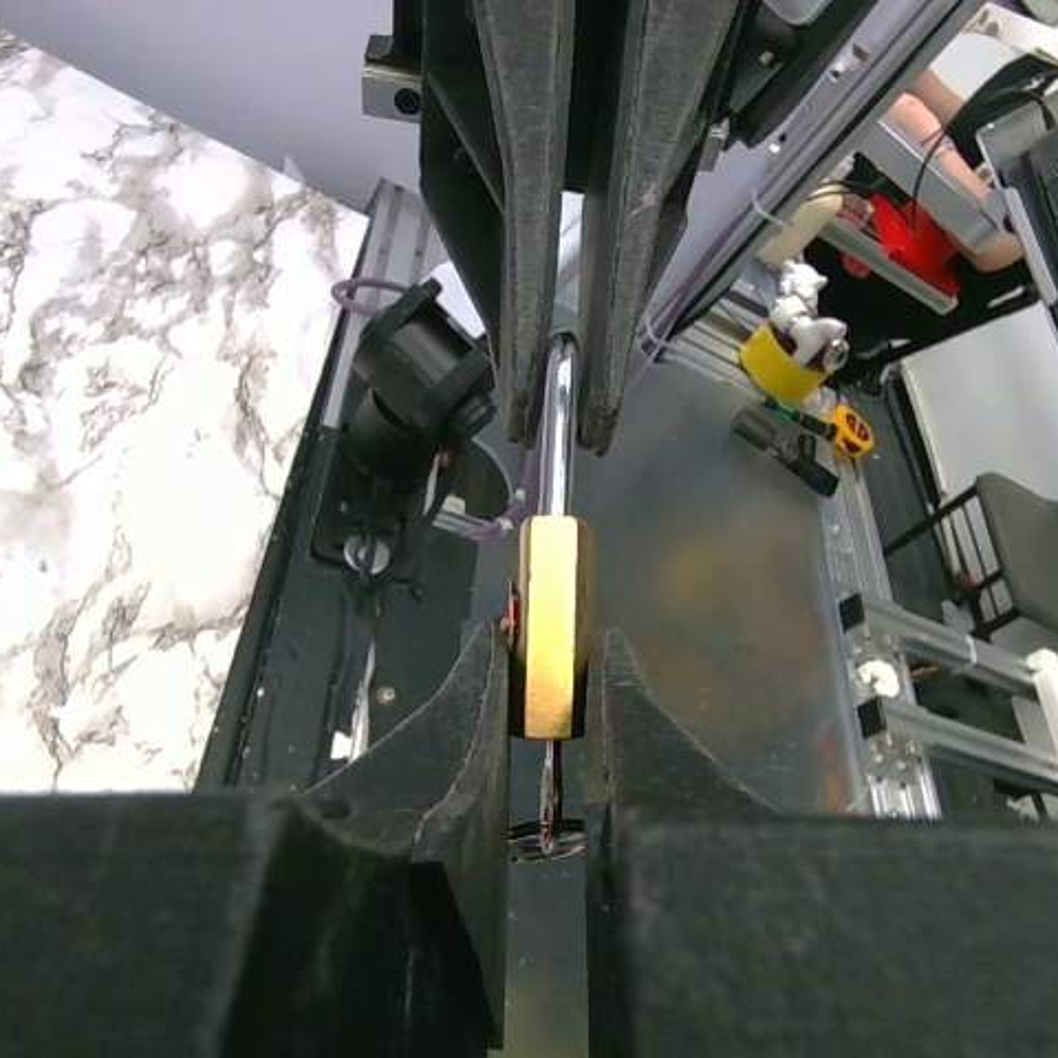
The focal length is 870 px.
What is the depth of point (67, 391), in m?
0.52
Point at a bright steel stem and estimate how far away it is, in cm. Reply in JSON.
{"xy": [560, 373], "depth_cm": 14.1}
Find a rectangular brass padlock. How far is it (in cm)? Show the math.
Position in the image: (556, 541)
Endpoints: (548, 740), (558, 517)
Span in pixels = √((558 − 548)² + (740 − 517)²) = 223 px
Physical span ≈ 3.1 cm
Depth = focal length × physical span / span in pixels = 870 × 3.1 / 223 = 12.1 cm
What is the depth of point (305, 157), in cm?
75.7
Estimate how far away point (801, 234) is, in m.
1.09
